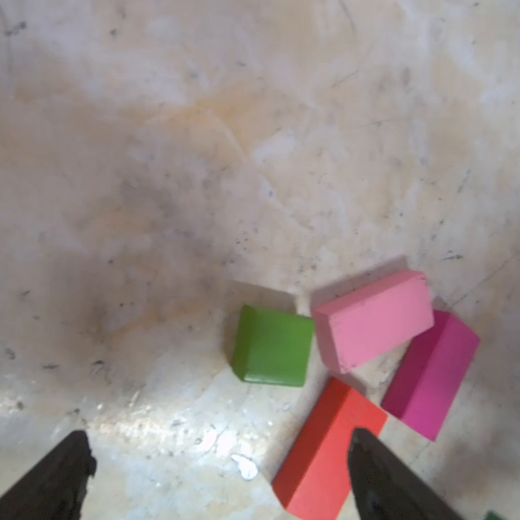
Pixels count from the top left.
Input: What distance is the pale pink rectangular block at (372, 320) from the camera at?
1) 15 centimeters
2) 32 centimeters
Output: 1
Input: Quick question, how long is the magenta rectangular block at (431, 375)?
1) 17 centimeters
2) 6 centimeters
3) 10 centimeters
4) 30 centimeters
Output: 2
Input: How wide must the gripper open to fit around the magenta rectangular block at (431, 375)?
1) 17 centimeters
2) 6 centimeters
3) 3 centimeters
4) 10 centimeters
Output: 3
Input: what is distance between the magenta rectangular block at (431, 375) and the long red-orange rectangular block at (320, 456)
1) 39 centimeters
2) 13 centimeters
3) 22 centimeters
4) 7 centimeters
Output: 4
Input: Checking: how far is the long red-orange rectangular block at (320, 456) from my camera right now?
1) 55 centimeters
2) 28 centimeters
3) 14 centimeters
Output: 3
